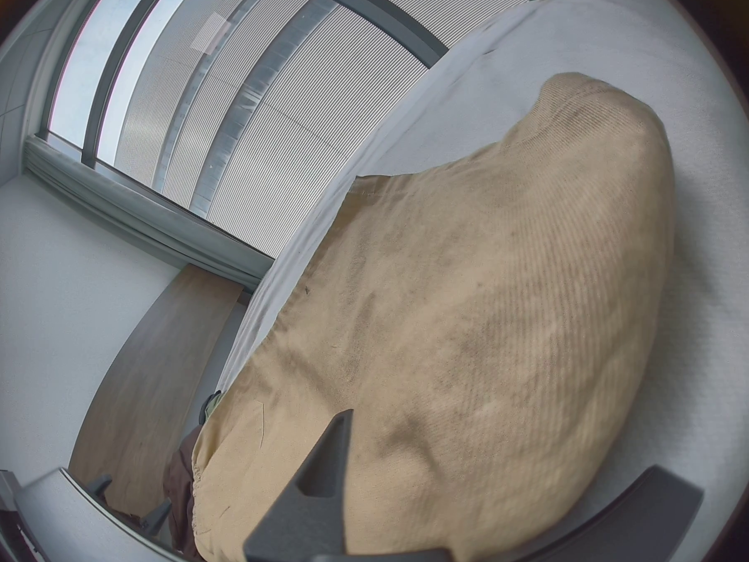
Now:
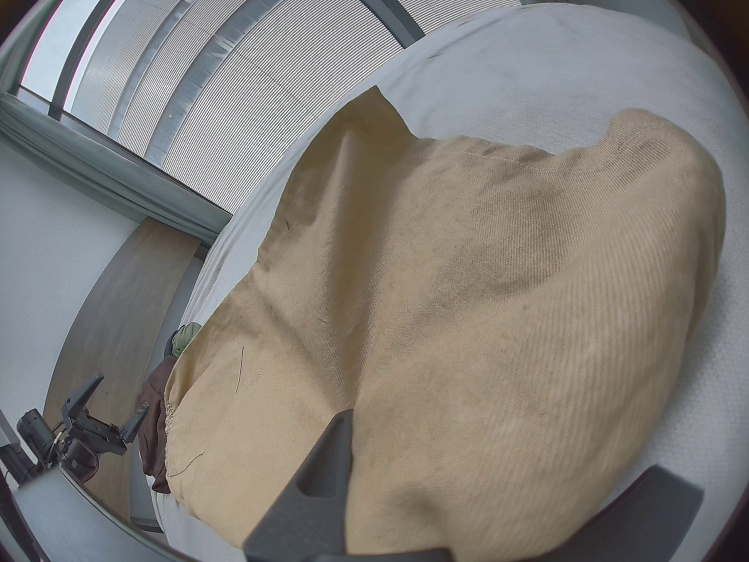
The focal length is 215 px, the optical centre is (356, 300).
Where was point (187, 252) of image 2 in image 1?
[230, 299]
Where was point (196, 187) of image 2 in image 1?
[237, 234]
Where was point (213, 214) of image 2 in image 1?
[255, 259]
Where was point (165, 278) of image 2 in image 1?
[206, 327]
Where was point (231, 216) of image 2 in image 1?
[271, 263]
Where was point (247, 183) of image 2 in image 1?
[288, 228]
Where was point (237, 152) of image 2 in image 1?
[275, 197]
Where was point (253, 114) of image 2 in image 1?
[287, 157]
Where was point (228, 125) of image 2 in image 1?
[264, 170]
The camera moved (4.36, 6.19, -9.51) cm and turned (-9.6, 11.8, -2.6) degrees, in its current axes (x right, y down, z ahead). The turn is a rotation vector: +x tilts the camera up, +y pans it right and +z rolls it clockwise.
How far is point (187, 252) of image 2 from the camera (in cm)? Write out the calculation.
In image 1: (230, 299)
Lens distortion: too large to triangulate
Estimated depth ≈ 104.8 cm
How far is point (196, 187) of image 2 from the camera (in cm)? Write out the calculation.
In image 1: (237, 234)
Lens distortion: too large to triangulate
Estimated depth ≈ 98.4 cm
